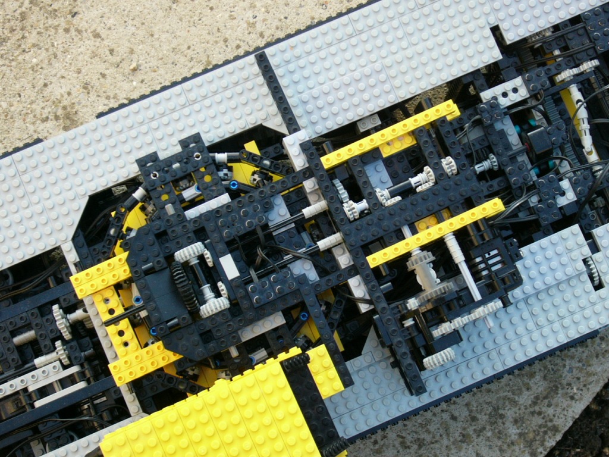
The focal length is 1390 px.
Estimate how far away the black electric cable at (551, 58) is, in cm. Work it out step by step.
Edge pixels: (521, 50), (590, 48)
Real size ≈ 4.8 cm
Size in the image = √((590 − 521)² + (50 − 48)²) = 69 px
Distance from the camera = focal length × real size / size in the image = 1390 × 4.8 / 69 = 96.7 cm
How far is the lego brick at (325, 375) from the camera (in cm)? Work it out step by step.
Edge pixels: (313, 348), (334, 394)
Real size ≈ 3.3 cm
Size in the image = √((334 − 313)² + (394 − 348)²) = 51 px
Distance from the camera = focal length × real size / size in the image = 1390 × 3.3 / 51 = 89.9 cm
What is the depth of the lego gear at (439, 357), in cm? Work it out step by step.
Edge pixels: (423, 366), (454, 352)
Real size ≈ 2.3 cm
Size in the image = √((454 − 423)² + (366 − 352)²) = 34 px
Distance from the camera = focal length × real size / size in the image = 1390 × 2.3 / 34 = 94.0 cm
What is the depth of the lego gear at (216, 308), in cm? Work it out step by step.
Edge pixels: (199, 313), (228, 300)
Real size ≈ 2.1 cm
Size in the image = √((228 − 199)² + (313 − 300)²) = 32 px
Distance from the camera = focal length × real size / size in the image = 1390 × 2.1 / 32 = 91.2 cm
